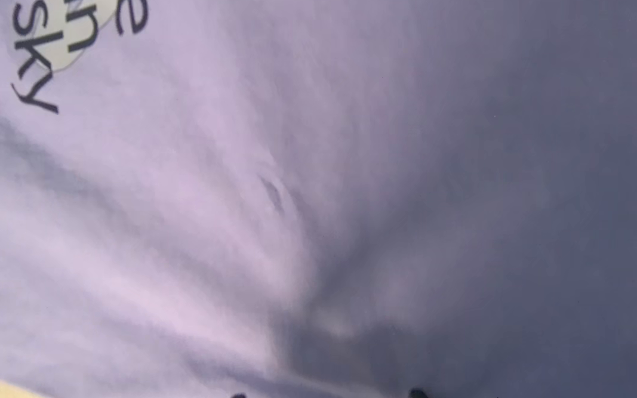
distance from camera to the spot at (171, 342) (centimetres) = 12
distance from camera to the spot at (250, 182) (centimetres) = 10
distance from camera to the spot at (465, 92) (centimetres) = 8
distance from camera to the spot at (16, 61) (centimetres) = 14
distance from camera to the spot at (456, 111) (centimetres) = 8
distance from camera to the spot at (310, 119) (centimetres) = 9
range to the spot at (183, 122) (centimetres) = 11
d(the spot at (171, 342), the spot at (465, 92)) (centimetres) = 10
